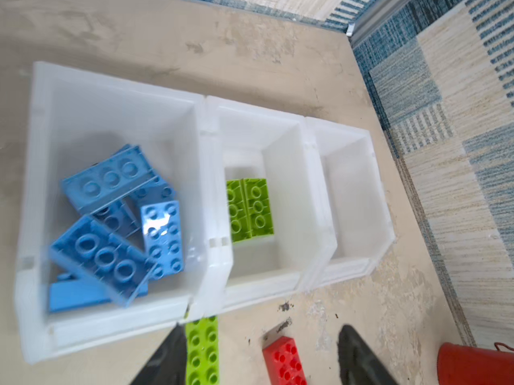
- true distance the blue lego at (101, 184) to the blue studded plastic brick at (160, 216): 5.2 cm
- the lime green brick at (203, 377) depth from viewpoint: 24.6 cm
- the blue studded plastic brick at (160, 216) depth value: 23.3 cm
